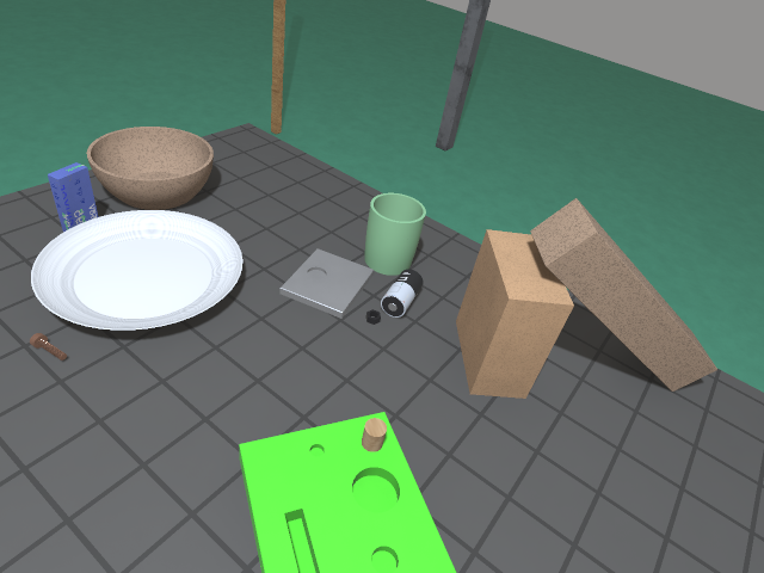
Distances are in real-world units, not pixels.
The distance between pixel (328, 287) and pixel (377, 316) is 6 cm.
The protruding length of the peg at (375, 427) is 2 cm.
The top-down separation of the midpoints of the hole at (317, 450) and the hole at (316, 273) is 21 cm.
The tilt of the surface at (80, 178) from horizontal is 90°.
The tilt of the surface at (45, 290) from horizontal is 31°.
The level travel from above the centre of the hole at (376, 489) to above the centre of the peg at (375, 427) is 4 cm.
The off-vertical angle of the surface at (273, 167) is 90°.
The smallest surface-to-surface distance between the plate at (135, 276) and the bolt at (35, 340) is 2 cm.
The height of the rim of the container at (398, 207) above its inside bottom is 7 cm.
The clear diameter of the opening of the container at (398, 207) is 5 cm.
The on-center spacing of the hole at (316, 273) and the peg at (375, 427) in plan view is 21 cm.
